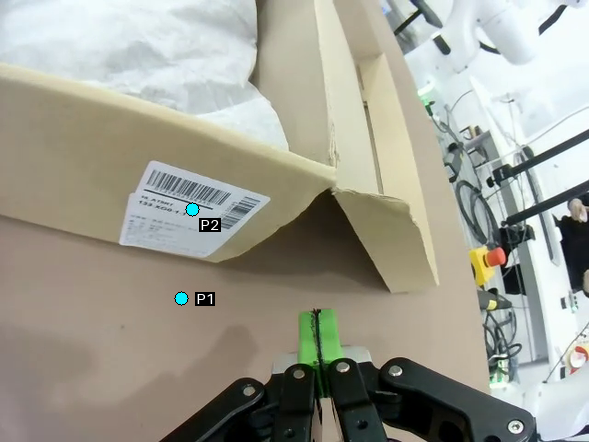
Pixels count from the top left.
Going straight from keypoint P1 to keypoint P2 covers 0.079 m.
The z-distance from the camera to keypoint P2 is 0.136 m.
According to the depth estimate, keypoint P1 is 0.191 m from the camera.
